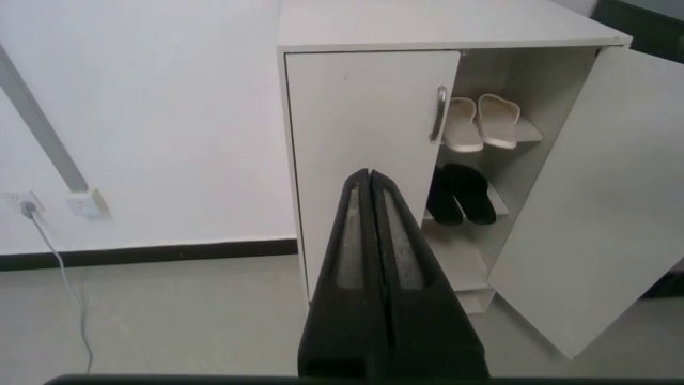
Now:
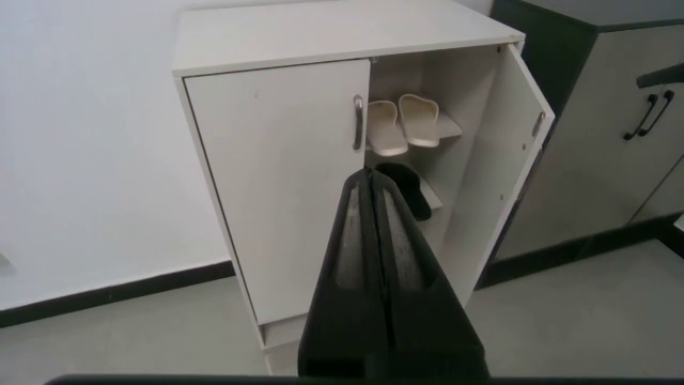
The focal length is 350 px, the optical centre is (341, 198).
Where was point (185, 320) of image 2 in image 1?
[242, 287]
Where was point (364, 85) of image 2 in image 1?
[451, 77]
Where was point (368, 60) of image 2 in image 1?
[458, 52]
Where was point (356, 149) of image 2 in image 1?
[432, 139]
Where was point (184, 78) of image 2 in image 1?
[286, 54]
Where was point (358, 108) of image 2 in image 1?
[441, 100]
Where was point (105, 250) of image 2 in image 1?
[183, 212]
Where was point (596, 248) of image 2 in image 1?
[681, 287]
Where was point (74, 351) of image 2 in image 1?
[146, 297]
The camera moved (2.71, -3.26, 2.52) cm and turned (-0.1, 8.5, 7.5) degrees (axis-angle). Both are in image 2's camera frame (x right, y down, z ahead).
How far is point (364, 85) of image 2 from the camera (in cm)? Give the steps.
Same point in image 1: (451, 77)
Lens distortion: small
With the camera's turn undone = (451, 77) rotated by (0.1, -8.5, -7.5) degrees = (380, 70)
Disparity in x = 380 - 364 = 16 px
Pixels from centre = 380 - 341 = 39 px
Depth = (focal length × move right - pixels from centre × move ahead) / disparity = (350 × 2.71 - 39 × 2.52) / 16 = (948.5 - 98.28) / 16 = 850.22 / 16 = 53.1 cm
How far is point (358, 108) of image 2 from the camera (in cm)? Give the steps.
Same point in image 1: (441, 100)
Lens distortion: small
With the camera's turn undone = (441, 100) rotated by (0.1, -8.5, -7.5) degrees = (374, 94)
Disparity in x = 374 - 358 = 16 px
Pixels from centre = 374 - 341 = 33 px
Depth = (focal length × move right - pixels from centre × move ahead) / disparity = (350 × 2.71 - 33 × 2.52) / 16 = (948.5 - 83.16) / 16 = 865.34 / 16 = 54.1 cm
